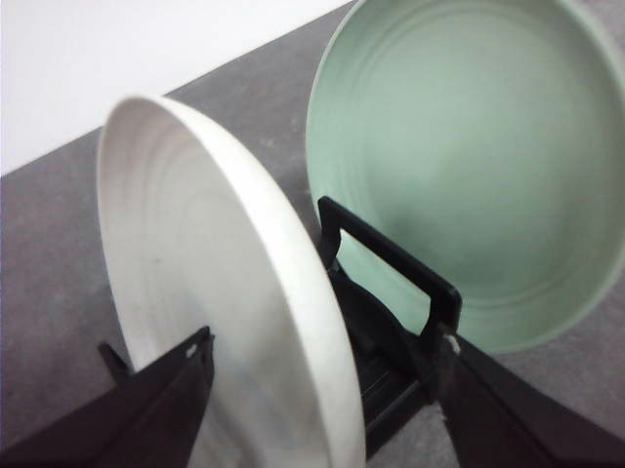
### What's the z-distance of pixel (313,307) from the camera in millimeters?
115

### Judging by depth only, is pixel (175,438) nearer to the viewer than pixel (557,178)?
Yes.

### Which is farther from the spot the photo was taken from, pixel (141,167) or pixel (385,53)?
pixel (385,53)

### Checking: how far is pixel (478,105) from my camera right now in millimeters?
232

